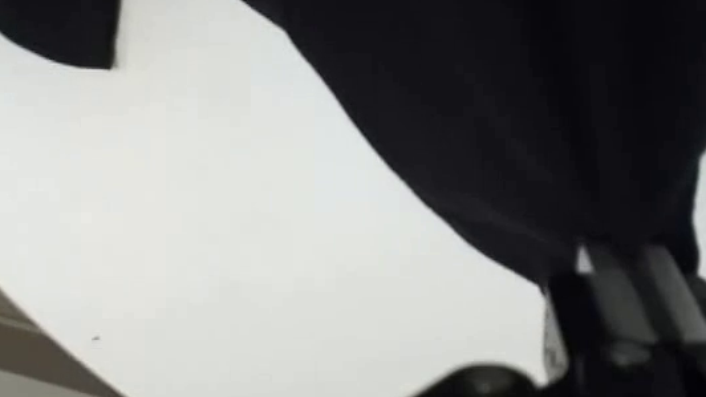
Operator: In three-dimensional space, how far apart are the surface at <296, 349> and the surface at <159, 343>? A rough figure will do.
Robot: 80 mm
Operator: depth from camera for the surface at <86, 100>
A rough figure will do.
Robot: 480 mm
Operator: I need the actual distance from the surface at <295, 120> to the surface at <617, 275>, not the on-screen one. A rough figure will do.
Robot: 321 mm
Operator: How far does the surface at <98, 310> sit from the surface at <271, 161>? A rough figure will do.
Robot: 152 mm
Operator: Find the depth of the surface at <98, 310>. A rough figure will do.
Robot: 557 mm
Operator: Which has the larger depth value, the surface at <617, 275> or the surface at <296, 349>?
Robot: the surface at <296, 349>
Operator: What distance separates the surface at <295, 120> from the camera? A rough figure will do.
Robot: 462 mm
